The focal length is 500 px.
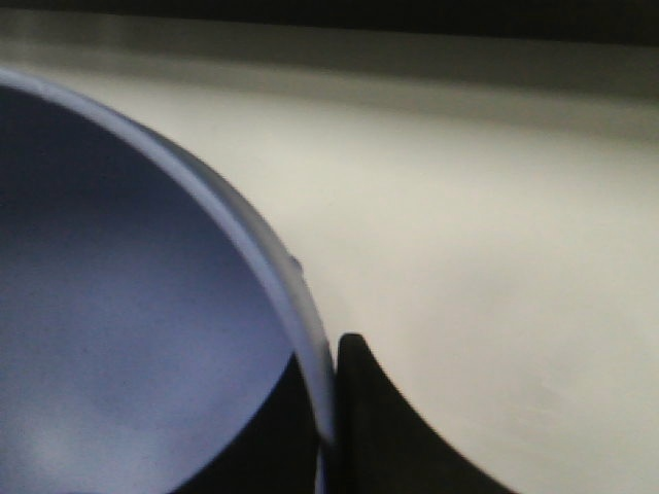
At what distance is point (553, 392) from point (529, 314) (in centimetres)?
5.9

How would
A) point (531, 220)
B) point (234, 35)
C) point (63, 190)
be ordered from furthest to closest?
point (234, 35), point (531, 220), point (63, 190)

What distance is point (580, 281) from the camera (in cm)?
32.4

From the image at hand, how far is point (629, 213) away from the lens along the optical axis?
0.989 ft

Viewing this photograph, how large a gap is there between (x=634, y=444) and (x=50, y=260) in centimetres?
36.4

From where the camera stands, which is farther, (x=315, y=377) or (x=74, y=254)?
(x=74, y=254)

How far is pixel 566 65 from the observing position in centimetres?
29.6

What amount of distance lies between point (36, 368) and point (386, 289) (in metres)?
0.27

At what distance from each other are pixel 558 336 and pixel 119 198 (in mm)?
301

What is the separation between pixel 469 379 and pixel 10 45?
52.7 centimetres

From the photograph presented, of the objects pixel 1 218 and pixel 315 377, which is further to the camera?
pixel 1 218

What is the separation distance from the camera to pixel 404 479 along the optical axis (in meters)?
0.06

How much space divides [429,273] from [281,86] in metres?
0.18

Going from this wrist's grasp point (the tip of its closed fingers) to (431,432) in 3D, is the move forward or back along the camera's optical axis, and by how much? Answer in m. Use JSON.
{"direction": "back", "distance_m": 0.041}

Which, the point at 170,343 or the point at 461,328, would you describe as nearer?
the point at 170,343

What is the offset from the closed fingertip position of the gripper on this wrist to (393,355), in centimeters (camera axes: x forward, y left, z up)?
(28.4, -4.7, -6.3)

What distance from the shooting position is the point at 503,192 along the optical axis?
33.1 cm

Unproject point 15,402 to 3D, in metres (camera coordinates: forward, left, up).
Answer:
(0.148, 0.093, -0.049)

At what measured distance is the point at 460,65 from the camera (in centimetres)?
32.2

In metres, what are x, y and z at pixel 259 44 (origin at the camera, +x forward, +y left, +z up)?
(0.381, 0.055, 0.144)

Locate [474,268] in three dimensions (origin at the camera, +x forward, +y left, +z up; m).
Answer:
(0.352, -0.098, -0.022)

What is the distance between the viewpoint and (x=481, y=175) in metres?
0.33

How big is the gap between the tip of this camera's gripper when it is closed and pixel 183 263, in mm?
55

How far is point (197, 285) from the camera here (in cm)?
14.3

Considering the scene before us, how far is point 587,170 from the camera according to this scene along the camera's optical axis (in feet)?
1.00

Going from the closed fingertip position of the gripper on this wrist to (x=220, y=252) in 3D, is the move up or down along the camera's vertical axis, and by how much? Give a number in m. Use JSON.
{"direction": "up", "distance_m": 0.027}

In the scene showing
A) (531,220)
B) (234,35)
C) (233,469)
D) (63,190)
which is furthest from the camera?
(234,35)
